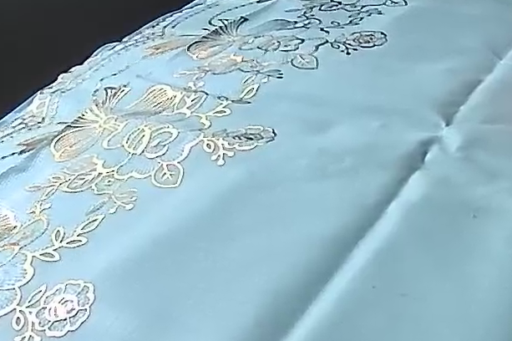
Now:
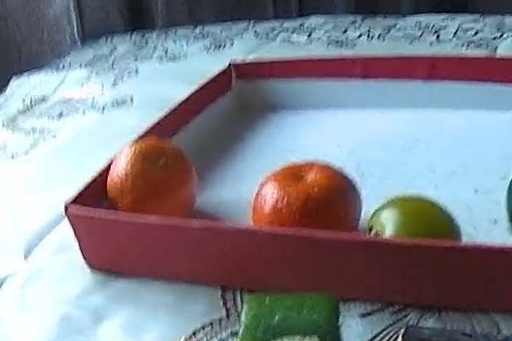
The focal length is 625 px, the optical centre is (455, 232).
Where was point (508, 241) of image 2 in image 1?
out of view
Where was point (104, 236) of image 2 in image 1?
out of view
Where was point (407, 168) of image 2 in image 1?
out of view
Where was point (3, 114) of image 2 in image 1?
out of view
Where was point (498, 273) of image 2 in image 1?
out of view
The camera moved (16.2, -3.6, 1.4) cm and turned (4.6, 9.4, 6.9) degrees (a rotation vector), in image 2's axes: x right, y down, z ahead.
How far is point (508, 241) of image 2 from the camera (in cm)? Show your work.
Same point in image 1: out of view, so can't triangulate
Depth ≈ 26.6 cm
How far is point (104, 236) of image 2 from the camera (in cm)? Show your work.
Same point in image 1: out of view, so can't triangulate
Depth ≈ 23.3 cm
